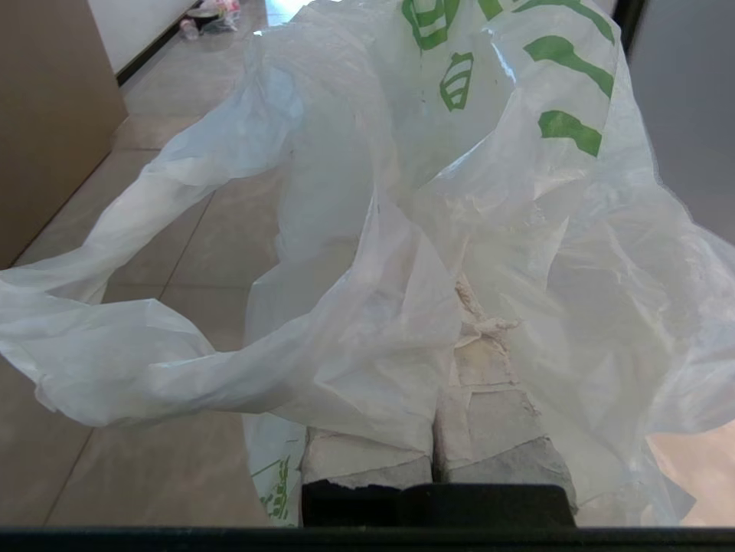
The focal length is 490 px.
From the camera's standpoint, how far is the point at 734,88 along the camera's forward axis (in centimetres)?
67.9

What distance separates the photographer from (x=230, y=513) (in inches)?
29.41

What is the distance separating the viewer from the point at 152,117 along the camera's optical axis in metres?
1.751

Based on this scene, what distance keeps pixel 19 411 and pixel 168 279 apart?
1.260 feet

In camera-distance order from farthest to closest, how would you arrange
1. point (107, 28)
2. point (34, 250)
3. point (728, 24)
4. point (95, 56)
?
point (107, 28) → point (95, 56) → point (34, 250) → point (728, 24)

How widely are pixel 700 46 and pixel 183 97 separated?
171.1cm

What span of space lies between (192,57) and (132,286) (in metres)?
1.488

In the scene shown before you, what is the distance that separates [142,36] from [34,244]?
133.4cm

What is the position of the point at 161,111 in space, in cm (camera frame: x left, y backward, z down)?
(75.0, -179.3, -59.6)

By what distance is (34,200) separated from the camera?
123.5 cm

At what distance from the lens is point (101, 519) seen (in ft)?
2.416

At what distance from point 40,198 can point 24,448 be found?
2.302 feet

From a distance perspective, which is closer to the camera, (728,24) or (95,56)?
(728,24)

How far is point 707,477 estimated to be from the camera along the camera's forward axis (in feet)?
2.543

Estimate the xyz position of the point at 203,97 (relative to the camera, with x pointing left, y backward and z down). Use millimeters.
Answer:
(621, -1866, -671)

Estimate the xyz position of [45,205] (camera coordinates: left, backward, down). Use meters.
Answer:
(0.838, -1.278, -0.184)

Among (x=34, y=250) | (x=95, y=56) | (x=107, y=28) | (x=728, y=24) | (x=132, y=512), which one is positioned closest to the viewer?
(x=728, y=24)

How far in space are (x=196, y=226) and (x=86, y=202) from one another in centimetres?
36.1

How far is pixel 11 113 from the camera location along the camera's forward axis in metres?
1.160

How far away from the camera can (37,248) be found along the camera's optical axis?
3.988ft

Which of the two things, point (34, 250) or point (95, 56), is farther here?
point (95, 56)

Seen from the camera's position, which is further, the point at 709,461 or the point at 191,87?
the point at 191,87

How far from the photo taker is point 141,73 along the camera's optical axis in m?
2.067
